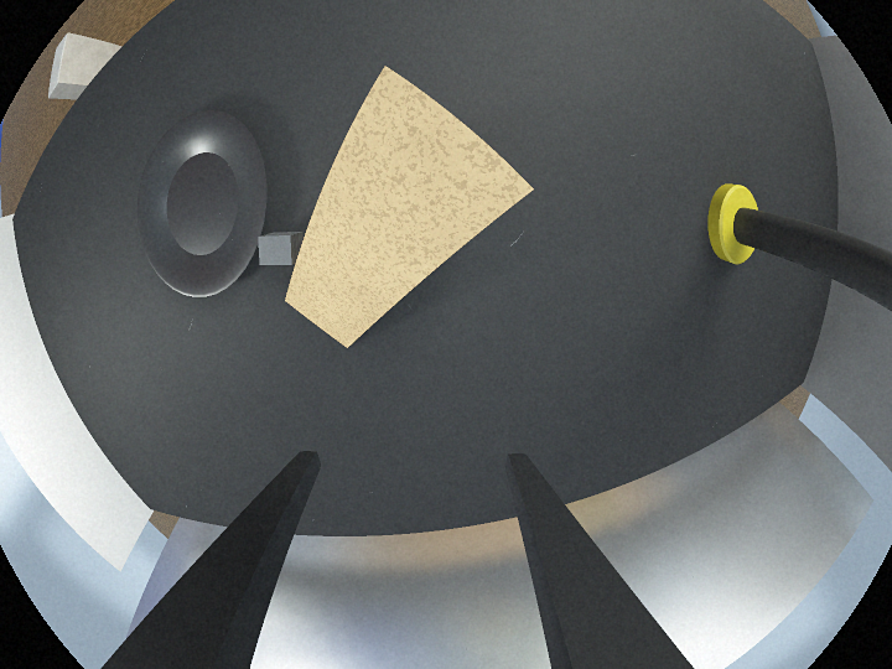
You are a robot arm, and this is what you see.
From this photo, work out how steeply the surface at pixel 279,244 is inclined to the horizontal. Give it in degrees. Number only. 0
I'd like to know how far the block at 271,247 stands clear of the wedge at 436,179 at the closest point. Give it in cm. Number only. 0.5
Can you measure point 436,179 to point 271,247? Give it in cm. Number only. 15.5
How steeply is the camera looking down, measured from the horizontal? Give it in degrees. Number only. 65
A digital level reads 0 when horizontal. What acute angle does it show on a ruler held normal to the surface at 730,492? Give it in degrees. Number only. 0
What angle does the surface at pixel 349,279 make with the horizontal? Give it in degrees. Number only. 37
